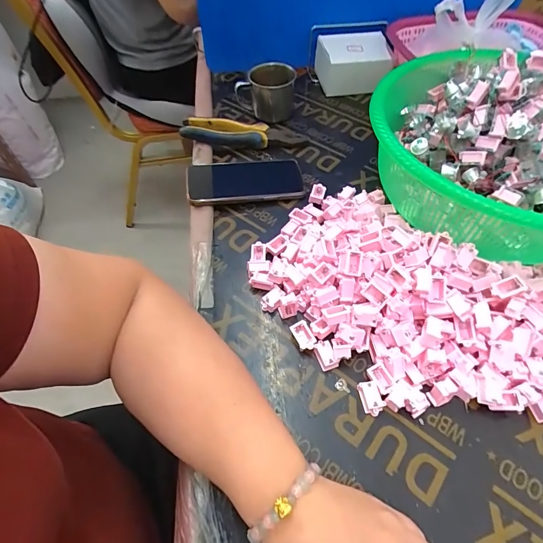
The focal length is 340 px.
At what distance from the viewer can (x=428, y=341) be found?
32.0 cm

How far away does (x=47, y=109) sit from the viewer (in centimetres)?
178.9

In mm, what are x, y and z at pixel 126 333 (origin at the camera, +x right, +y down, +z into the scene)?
(-123, 53, 292)

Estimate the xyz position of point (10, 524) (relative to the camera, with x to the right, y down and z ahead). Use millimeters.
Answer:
(-146, 142, 192)

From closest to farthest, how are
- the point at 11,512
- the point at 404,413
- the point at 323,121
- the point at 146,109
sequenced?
the point at 11,512 → the point at 404,413 → the point at 323,121 → the point at 146,109

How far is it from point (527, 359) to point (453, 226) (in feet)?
0.583

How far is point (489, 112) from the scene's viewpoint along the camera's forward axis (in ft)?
1.343

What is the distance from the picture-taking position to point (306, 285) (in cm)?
37.6

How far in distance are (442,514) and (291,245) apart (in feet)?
0.966

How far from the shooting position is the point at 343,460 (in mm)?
304

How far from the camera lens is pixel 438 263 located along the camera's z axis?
354 mm

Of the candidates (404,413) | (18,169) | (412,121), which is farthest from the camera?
(18,169)

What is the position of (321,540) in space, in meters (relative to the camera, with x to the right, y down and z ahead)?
(0.032, 0.173, 0.221)

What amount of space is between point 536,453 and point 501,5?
65.7 cm

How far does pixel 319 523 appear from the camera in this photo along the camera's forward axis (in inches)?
9.00

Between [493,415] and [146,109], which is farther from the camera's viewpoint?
[146,109]

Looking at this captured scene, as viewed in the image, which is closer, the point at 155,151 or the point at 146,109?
the point at 146,109

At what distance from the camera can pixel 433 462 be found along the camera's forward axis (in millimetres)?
302

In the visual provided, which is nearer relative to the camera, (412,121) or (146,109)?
(412,121)

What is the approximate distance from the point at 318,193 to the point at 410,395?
282mm

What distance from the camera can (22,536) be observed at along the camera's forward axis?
0.644ft

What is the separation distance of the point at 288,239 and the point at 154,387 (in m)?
0.231

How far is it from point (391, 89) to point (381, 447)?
41.4cm
